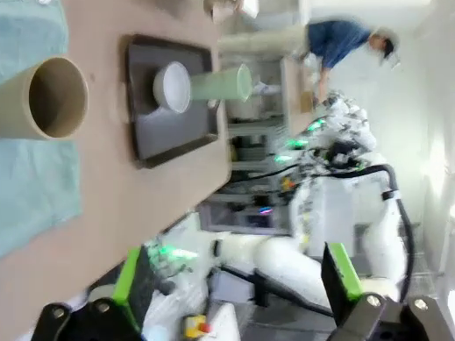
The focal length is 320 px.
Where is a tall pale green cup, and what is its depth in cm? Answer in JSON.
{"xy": [231, 83], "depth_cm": 76.8}
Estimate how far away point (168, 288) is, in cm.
87.8
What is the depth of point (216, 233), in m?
1.001
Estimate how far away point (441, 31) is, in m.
3.649
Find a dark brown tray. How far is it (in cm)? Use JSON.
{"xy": [165, 134], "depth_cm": 74.3}
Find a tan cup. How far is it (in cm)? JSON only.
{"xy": [42, 103], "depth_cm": 33.0}
